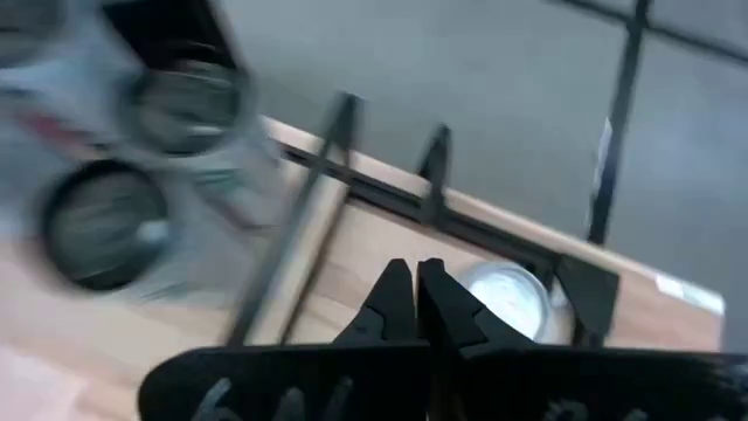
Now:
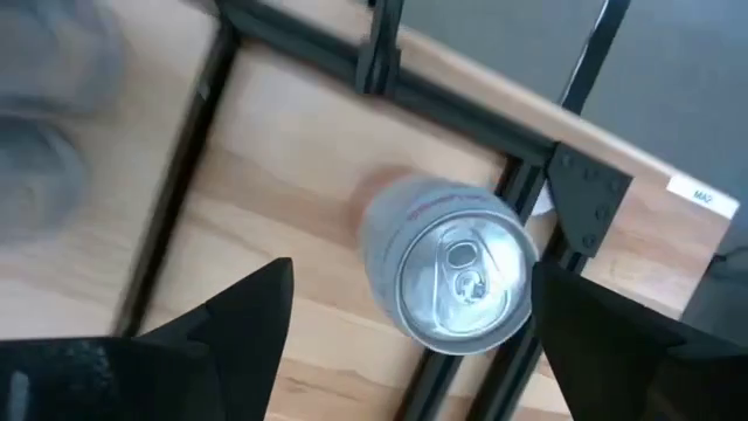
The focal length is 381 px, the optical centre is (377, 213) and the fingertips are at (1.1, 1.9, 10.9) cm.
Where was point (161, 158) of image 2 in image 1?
[306, 264]
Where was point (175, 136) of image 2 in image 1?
[315, 250]
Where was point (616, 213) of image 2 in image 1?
[617, 304]
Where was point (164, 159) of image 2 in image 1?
[307, 264]
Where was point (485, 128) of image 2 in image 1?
[508, 245]
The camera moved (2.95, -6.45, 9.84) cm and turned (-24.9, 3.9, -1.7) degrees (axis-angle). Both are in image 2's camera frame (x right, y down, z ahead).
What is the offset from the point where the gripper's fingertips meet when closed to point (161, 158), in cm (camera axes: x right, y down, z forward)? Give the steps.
In image 1: (306, 264)
Lens distortion: small
With the camera's turn undone = (306, 264) rotated by (24.9, -3.9, 1.7) degrees = (276, 91)
Parallax in x = 276 − 161 = 115 px
Pixels from centre = 276 − 377 = -101 px
Depth = (focal length × move right − pixels from centre × move ahead) ÷ parallax = (381 × 2.95 − (-101) × 9.84) ÷ 115 = (1123.95 − (-993.84)) ÷ 115 = 2117.79 ÷ 115 = 18.4 cm
Right of the camera = (x − centre x) × depth ÷ focal length = (161 − 377) × 18.4 ÷ 381 = -10.4 cm
Down from the camera = (y − centre y) × depth ÷ focal length = (158 − 213) × 18.4 ÷ 381 = -2.7 cm
Offset = (right, down, depth) − fingertips = (-10.4, -2.7, 18.4) − (1.1, 1.9, 10.9) = (-11.5, -4.6, 7.5) cm
If I closed now, would that point be between the fingertips? no
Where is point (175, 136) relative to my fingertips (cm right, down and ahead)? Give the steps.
In image 1: (315, 250)
Lens distortion: small
With the camera's turn undone = (315, 250) rotated by (24.9, -3.9, 1.7) degrees = (285, 76)
Parallax in x = 285 − 175 = 110 px
Pixels from centre = 285 − 377 = -92 px
Depth = (focal length × move right − pixels from centre × move ahead) ÷ parallax = (381 × 2.95 − (-92) × 9.84) ÷ 110 = (1123.95 − (-905.28)) ÷ 110 = 2029.23 ÷ 110 = 18.4 cm
Right of the camera ≈ -9.9 cm
Down from the camera ≈ -3.8 cm
Offset = (right, down, depth) − fingertips = (-9.9, -3.8, 18.4) − (1.1, 1.9, 10.9) = (-11.0, -5.7, 7.5) cm
If I closed now, would that point be between the fingertips? no
